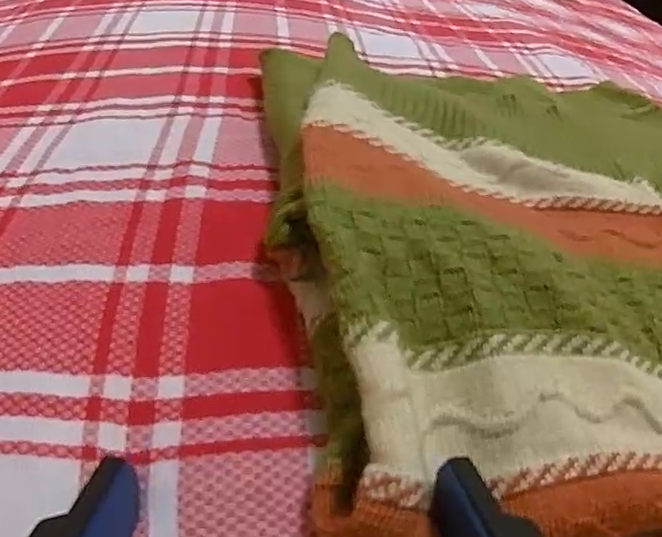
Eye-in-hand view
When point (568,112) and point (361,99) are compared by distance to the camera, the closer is point (361,99).
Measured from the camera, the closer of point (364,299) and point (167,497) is point (167,497).
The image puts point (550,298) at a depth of 0.151 m.
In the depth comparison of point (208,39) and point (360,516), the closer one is point (360,516).
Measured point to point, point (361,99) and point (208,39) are 0.151 m apart.
